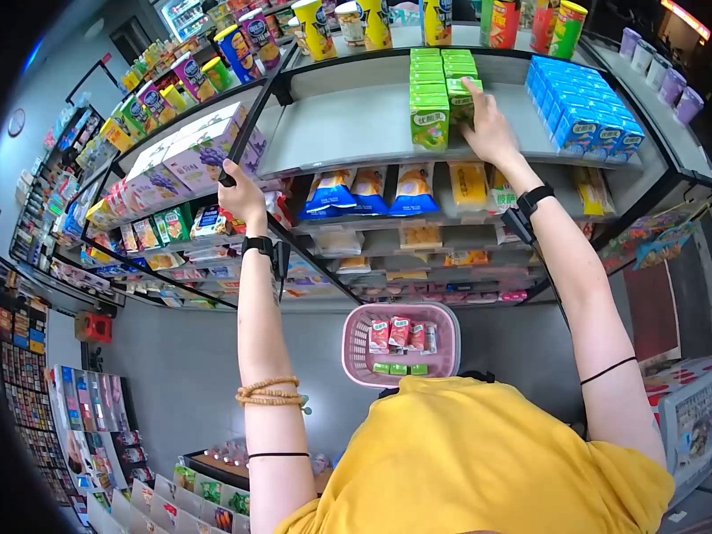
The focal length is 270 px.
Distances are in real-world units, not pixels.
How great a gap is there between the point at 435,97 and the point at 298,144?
332 mm

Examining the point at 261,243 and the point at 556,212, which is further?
the point at 261,243

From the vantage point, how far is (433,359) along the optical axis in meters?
1.059

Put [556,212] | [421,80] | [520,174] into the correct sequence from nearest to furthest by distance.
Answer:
[556,212], [520,174], [421,80]

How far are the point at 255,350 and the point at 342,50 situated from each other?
2.554 feet

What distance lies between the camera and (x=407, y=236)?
0.760m

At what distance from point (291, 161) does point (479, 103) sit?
397 mm

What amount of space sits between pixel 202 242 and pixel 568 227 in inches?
35.85

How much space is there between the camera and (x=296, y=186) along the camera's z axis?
0.706 metres

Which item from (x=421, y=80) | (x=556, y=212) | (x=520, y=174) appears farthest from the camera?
(x=421, y=80)

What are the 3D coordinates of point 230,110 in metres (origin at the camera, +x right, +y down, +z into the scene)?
(-0.274, -0.316, 0.459)

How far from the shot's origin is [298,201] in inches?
27.89

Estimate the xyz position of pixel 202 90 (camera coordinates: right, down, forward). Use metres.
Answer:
(-0.502, -0.530, 0.622)

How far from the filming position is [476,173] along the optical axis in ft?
1.857

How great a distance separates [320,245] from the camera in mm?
813

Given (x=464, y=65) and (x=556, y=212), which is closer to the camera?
(x=556, y=212)

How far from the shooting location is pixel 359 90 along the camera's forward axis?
59.3 cm

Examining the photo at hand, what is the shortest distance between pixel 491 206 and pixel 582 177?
31.7 centimetres

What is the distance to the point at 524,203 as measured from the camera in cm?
35.4

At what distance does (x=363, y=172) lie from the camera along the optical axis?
61.2cm

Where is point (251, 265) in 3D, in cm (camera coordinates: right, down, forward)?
(-16.9, -0.2, 41.8)

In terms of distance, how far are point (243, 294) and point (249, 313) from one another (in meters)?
0.042
